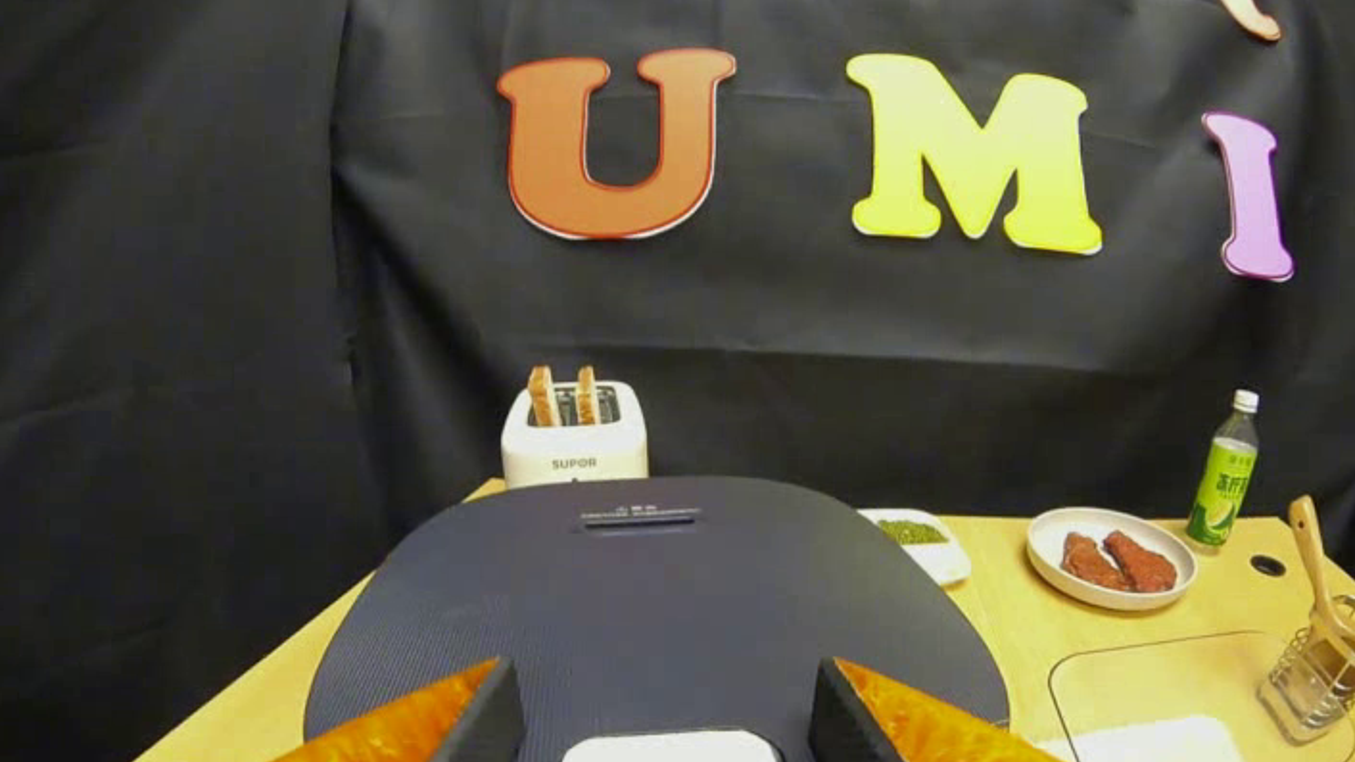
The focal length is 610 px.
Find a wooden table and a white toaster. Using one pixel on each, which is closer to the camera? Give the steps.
Wooden table: at (1194, 619), depth ≈ 40.0 cm
White toaster: at (574, 438), depth ≈ 48.9 cm
Depths: 40.0 < 48.9
Closer: wooden table
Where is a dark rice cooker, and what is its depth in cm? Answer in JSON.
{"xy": [659, 599], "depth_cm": 20.1}
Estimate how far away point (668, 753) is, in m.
0.131
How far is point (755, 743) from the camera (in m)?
0.134
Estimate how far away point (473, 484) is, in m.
0.849
